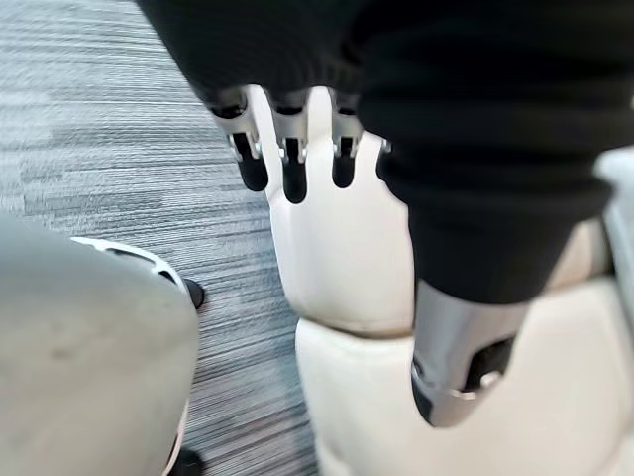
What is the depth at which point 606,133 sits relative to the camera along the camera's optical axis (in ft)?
0.156

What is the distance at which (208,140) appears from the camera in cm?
61.1

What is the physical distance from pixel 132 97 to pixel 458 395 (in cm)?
71.6

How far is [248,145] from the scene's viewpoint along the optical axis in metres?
0.147

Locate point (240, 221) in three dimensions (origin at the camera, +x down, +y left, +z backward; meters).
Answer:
(-0.050, 0.173, -0.611)

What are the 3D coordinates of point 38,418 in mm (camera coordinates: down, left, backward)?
(60, 100, -103)

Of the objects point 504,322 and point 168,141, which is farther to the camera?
point 168,141

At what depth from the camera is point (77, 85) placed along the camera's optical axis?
0.548m

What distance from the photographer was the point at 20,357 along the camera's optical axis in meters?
0.103

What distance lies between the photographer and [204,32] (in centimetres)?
6.2

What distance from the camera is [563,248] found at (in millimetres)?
60

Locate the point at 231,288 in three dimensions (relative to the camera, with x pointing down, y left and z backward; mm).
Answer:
(82, 185, -592)

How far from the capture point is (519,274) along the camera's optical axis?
0.199ft

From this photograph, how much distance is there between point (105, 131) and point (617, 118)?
70.2cm

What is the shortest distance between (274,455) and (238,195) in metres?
0.515

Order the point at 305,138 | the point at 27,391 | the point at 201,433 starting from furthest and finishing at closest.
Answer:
1. the point at 201,433
2. the point at 305,138
3. the point at 27,391

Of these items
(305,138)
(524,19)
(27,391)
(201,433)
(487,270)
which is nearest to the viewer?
(524,19)

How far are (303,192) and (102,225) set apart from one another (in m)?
0.510

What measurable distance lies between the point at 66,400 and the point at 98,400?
0.53 inches

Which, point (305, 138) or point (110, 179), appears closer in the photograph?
point (305, 138)

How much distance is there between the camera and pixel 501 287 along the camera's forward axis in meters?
0.063

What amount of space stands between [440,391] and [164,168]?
62.8 cm
